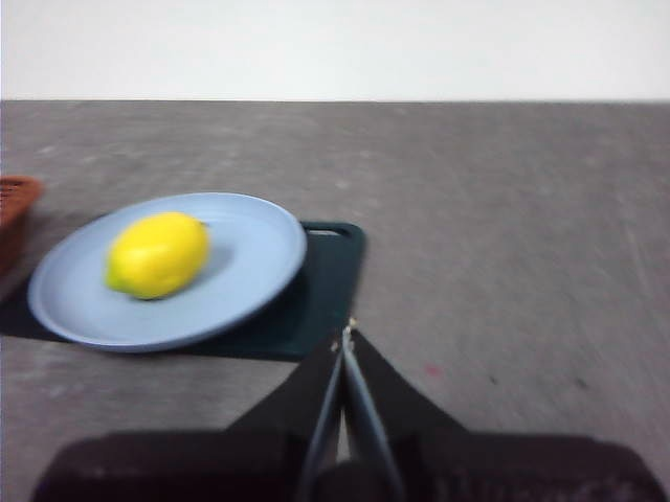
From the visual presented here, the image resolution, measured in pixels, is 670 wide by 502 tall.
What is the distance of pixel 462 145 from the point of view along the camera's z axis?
0.574 m

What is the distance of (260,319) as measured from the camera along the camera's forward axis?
1.117 ft

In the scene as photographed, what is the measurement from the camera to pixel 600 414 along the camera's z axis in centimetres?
27.0

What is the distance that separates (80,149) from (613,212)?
625 mm

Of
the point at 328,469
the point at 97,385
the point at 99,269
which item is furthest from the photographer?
the point at 99,269

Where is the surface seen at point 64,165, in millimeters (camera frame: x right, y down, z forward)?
(-338, -102, 575)

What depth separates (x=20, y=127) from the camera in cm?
68.9

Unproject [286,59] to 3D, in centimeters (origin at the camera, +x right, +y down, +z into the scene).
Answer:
(-8.4, -28.2, 69.9)

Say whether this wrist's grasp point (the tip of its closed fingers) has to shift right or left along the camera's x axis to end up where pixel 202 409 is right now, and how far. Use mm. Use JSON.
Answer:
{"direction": "left", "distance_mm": 86}

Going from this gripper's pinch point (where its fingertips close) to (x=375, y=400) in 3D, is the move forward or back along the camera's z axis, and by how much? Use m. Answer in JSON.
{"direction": "back", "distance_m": 0.034}

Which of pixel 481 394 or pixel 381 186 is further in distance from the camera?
pixel 381 186

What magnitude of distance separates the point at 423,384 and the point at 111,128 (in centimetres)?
59.2

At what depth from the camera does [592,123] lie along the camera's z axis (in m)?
0.612

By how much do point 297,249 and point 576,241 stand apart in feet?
0.780

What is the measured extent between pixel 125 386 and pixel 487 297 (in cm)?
25.8

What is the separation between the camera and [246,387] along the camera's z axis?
0.299 meters

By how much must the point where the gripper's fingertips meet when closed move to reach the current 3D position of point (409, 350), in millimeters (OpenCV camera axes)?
(43, 38, 193)

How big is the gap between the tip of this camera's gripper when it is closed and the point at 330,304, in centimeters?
22.6

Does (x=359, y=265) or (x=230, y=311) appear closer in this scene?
(x=230, y=311)

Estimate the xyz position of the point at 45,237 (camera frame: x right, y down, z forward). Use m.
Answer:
(-0.281, -0.011, 0.448)

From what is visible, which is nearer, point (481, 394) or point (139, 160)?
point (481, 394)

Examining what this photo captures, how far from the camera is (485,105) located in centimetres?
68.9

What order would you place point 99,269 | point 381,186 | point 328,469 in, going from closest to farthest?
point 328,469
point 99,269
point 381,186

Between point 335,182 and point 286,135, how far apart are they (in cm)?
15.1

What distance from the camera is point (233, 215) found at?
0.432m

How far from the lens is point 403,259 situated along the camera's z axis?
15.63 inches

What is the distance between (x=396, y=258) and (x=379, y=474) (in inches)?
12.86
